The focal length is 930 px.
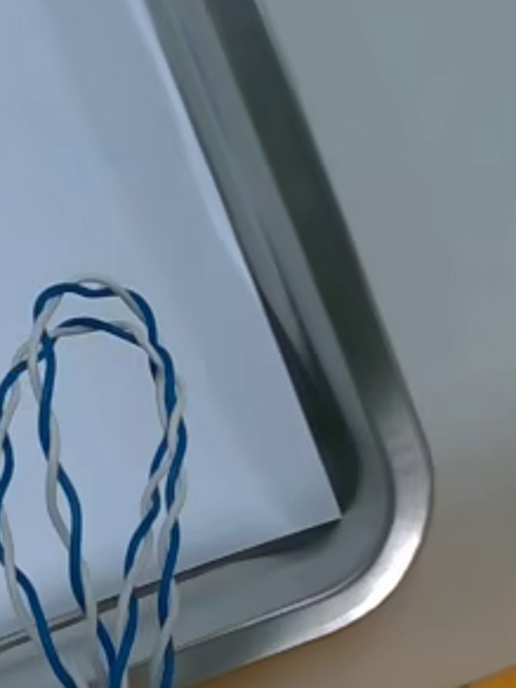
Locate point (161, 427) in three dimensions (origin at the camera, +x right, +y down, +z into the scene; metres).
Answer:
(-0.026, 0.023, 0.254)

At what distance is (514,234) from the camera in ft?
0.862

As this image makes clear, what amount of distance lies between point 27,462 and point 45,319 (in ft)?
0.133

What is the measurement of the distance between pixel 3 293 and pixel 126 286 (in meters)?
0.033

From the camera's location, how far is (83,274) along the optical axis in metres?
0.249

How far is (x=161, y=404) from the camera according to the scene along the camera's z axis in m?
0.251

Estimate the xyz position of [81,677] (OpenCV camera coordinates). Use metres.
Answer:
(-0.048, 0.092, 0.244)

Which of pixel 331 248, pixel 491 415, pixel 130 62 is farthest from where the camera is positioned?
pixel 491 415

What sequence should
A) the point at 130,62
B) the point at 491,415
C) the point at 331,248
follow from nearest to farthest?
1. the point at 331,248
2. the point at 130,62
3. the point at 491,415

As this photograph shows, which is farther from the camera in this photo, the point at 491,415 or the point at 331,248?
the point at 491,415

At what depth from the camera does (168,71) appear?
0.247 m

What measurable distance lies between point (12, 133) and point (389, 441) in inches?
4.91

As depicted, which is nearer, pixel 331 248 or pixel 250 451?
pixel 331 248

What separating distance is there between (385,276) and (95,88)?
3.58 inches

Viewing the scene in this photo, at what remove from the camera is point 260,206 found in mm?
239

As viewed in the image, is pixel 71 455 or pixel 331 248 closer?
pixel 331 248

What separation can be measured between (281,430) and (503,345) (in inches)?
2.56

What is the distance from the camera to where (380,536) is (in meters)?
0.236

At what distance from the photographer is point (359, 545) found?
0.241m

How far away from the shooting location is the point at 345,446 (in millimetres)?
251

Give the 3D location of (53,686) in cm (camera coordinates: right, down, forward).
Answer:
(-5.5, 9.2, 23.7)

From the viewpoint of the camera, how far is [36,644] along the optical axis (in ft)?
0.825

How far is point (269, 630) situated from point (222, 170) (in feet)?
0.390
